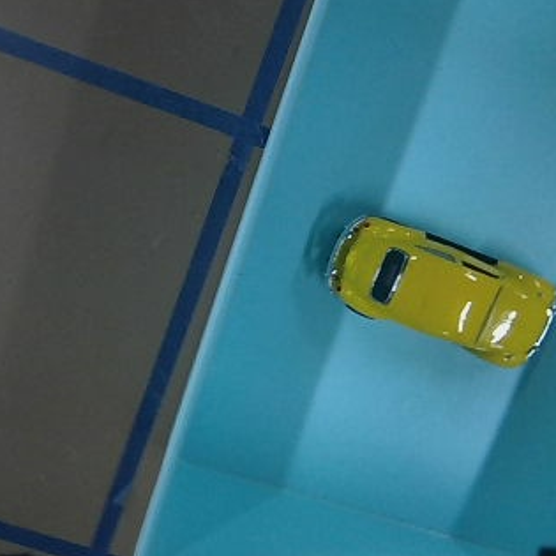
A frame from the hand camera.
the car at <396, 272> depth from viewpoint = 369 mm
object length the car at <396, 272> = 106 mm
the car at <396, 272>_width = 44 mm
